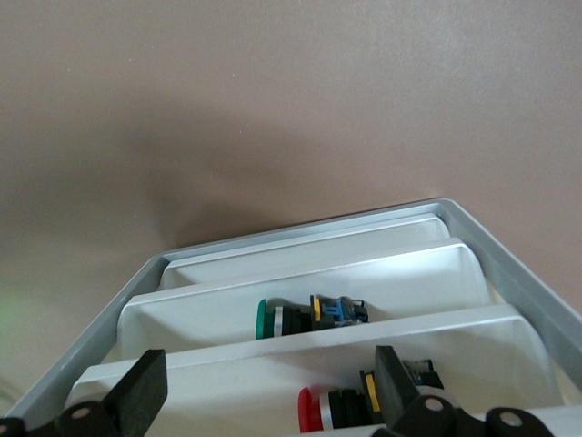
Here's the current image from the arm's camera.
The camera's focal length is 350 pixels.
Query: Check the distance from my fingertips to the red button near (314, 411). Say it as you would aloud.
Result: four centimetres
Query: Robot, how far are your fingertips from the green button near (269, 320)? Say it as you would aloud.
Result: eight centimetres
